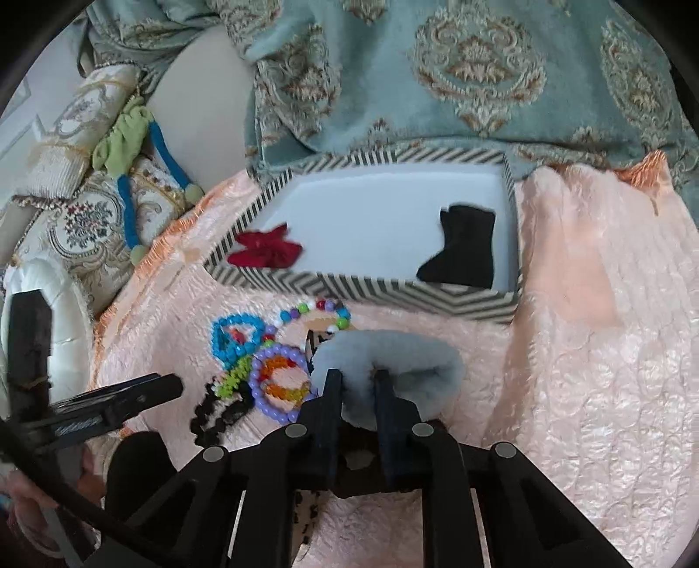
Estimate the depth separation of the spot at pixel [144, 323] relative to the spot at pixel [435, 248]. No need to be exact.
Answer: about 7 centimetres
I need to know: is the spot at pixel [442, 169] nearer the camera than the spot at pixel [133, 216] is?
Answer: yep
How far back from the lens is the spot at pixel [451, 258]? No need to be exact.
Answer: about 18 centimetres
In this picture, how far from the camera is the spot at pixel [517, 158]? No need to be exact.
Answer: about 27 centimetres
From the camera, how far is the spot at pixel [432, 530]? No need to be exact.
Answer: about 4 centimetres
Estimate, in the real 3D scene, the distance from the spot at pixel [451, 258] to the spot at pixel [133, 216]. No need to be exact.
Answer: about 82 centimetres
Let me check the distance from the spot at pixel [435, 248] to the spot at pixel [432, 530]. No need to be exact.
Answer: about 23 centimetres
